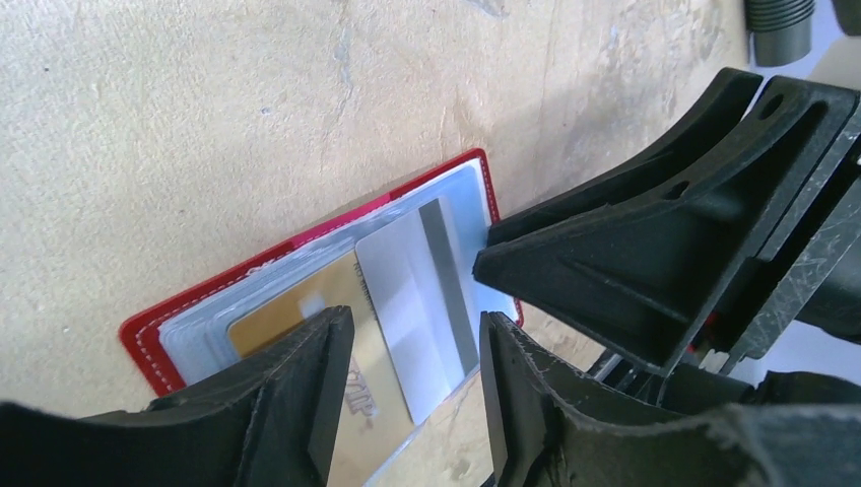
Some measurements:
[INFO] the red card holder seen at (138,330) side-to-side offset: 8.3 cm to the left
